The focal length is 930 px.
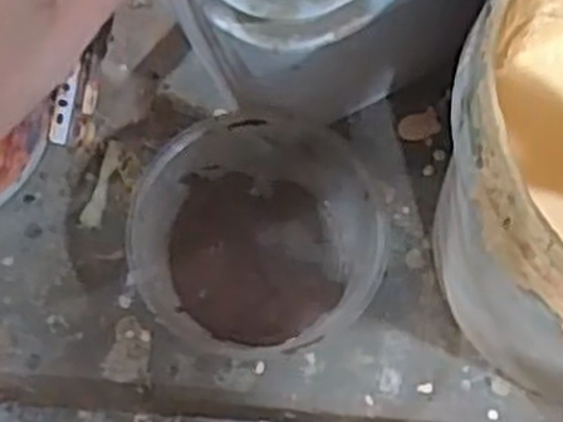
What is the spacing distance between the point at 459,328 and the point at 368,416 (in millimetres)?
75

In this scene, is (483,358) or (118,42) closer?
(483,358)

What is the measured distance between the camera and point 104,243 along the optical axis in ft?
1.873

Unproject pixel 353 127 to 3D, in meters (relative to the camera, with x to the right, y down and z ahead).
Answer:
(0.047, -0.054, 0.602)

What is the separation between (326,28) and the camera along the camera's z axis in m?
0.441

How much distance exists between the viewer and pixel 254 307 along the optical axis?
555 mm

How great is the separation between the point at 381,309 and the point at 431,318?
0.099 feet

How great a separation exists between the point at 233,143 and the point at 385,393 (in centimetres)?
17.4

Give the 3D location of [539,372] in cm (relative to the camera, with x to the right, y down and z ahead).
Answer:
(14.1, 8.8, 50.8)

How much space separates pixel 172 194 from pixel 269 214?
6.2 cm

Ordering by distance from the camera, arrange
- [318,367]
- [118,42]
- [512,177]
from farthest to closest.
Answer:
[118,42] → [318,367] → [512,177]

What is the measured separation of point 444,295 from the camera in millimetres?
561

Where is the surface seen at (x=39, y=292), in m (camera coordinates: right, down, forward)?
(-0.145, 0.048, 0.562)

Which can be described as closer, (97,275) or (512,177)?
(512,177)

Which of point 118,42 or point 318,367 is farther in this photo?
point 118,42

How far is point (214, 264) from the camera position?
1.844ft

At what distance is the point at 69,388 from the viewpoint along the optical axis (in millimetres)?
542

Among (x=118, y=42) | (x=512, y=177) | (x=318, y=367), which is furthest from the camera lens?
(x=118, y=42)

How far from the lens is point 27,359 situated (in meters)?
0.548

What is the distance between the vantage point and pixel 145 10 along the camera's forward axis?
641 mm

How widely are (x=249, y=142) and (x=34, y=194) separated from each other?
0.138 m

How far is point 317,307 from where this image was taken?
1.826 ft

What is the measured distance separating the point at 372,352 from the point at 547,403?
10.6cm
